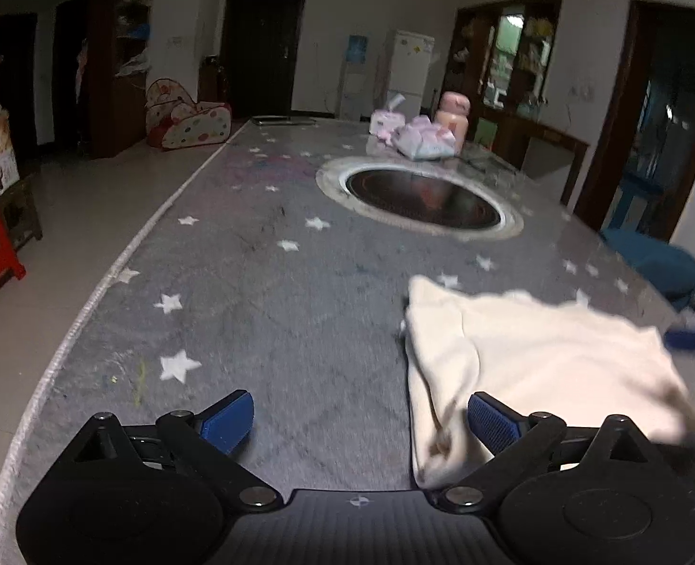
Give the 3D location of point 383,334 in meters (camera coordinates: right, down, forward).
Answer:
(0.025, 0.036, 0.243)

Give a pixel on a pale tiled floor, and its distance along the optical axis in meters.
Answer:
(74, 241), 1.531 meters

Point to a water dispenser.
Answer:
[354, 82]

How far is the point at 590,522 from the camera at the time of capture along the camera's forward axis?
0.128 feet

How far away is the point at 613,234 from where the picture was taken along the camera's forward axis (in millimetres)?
1079

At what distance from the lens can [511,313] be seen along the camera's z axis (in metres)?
0.246

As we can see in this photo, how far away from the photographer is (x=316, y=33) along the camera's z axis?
3816 millimetres

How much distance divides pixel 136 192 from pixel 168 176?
33.4 centimetres

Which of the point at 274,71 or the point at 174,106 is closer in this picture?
the point at 174,106

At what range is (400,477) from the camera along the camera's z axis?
0.156m

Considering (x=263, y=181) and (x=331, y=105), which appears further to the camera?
(x=331, y=105)

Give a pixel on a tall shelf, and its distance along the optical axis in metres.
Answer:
(121, 60), 2.518 metres

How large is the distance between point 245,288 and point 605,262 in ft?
1.640

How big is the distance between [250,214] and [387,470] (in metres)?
0.306

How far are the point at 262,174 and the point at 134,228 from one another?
63.09 inches

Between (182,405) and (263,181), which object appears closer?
(182,405)

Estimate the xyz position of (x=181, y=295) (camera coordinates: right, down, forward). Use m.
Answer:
(-0.128, 0.008, 0.251)

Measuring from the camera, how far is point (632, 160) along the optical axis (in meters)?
2.485

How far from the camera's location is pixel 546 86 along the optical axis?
236.8 cm

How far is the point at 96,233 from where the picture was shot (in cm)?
161.5
